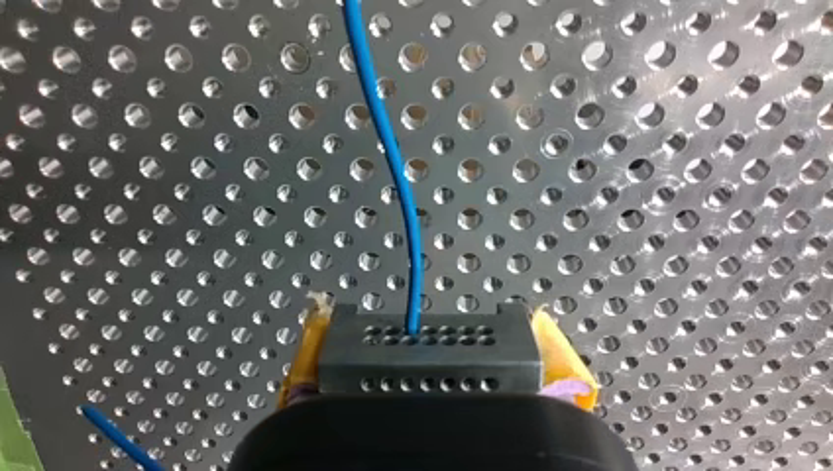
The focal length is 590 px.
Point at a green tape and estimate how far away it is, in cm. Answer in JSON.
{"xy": [24, 452], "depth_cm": 31.7}
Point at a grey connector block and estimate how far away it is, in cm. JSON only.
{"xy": [470, 356], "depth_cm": 11.5}
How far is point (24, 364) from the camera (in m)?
0.283
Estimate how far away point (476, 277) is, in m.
0.242
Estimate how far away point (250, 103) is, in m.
0.210
